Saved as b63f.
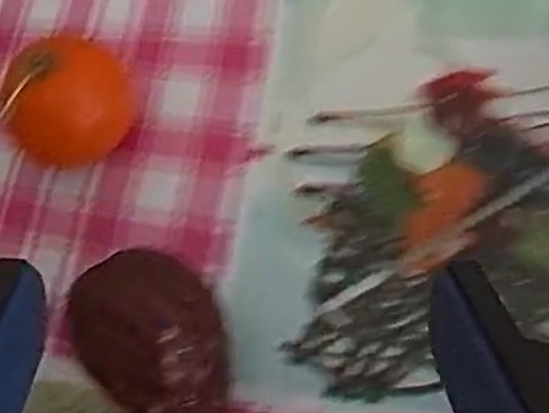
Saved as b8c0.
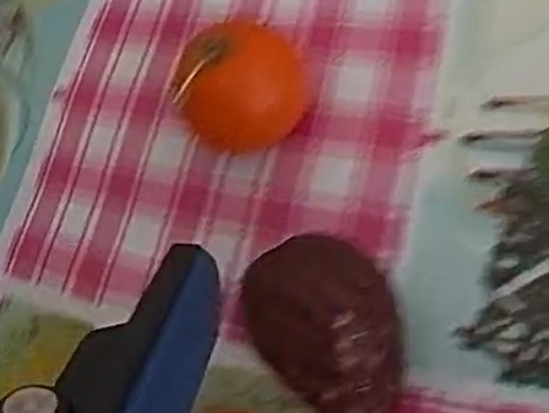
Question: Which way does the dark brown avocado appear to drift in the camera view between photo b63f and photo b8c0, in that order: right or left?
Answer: Right

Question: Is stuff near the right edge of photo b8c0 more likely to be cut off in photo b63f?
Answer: No

